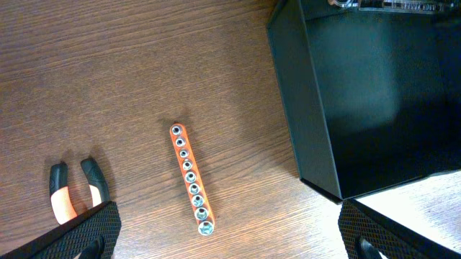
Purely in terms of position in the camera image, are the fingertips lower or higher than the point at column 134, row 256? Higher
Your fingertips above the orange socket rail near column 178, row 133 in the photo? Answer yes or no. No
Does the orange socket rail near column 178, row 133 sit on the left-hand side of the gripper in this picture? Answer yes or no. Yes
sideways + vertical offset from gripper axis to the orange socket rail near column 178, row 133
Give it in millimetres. Left by 54 mm, down by 37 mm
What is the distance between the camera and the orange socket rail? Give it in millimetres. Approx. 240 mm
